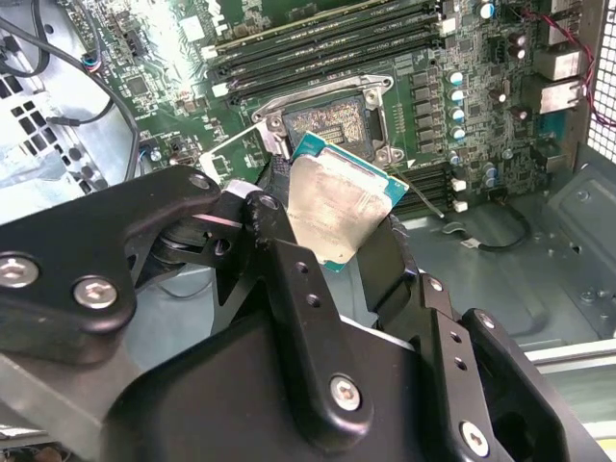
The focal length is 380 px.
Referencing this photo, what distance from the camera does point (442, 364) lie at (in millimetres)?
82

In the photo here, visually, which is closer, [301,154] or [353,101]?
[301,154]

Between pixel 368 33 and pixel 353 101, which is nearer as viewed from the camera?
pixel 368 33

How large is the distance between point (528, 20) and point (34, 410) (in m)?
0.299

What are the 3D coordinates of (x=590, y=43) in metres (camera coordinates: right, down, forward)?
(0.166, -0.108, 0.220)

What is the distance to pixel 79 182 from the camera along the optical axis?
0.309 metres

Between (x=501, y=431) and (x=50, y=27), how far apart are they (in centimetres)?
33.6

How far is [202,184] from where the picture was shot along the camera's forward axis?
0.105 metres

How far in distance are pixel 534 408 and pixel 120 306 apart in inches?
3.57

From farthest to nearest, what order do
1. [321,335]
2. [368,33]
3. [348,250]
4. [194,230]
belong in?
[368,33] > [348,250] > [194,230] > [321,335]

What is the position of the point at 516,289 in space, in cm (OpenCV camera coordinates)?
(13.7, 3.9, 24.6)

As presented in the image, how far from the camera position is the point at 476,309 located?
0.372 ft

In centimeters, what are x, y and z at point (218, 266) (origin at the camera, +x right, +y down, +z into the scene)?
(-2.5, 1.0, 10.8)

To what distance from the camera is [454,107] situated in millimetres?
270

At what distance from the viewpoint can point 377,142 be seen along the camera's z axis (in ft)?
0.937

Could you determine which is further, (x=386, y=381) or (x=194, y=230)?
(x=194, y=230)

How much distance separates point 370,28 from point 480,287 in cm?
18.5

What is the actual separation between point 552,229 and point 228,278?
0.802ft

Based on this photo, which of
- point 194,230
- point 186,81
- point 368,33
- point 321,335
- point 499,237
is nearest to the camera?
point 321,335

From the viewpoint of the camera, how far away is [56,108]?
0.944 ft

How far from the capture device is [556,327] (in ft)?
0.705

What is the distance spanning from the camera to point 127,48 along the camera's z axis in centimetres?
25.2

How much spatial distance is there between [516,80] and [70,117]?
32.7 cm
